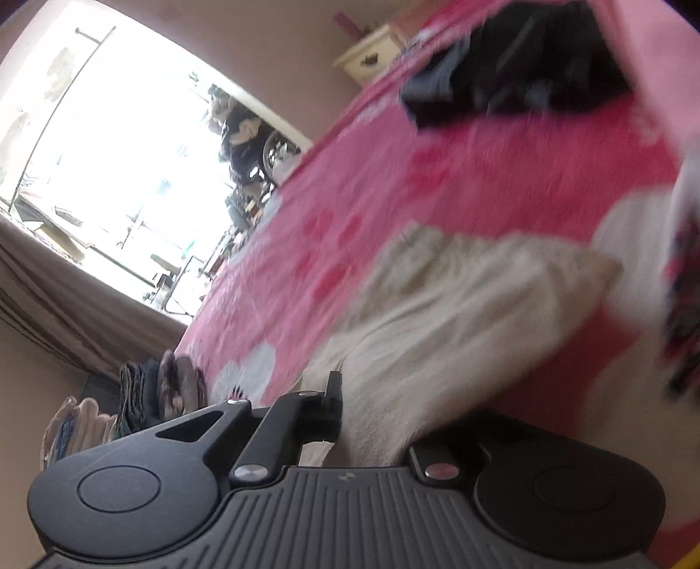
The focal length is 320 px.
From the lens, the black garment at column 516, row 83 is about 8.2 inches away.
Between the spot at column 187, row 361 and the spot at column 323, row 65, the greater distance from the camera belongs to the spot at column 323, row 65.
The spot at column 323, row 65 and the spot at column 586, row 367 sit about 65.8 inches from each other.
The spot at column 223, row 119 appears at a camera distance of 65.7 inches.
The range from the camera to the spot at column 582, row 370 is 4.2 inches.
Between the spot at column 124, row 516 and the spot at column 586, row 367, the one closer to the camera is the spot at column 124, row 516.
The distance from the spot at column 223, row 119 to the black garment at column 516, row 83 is 75.9 inches.
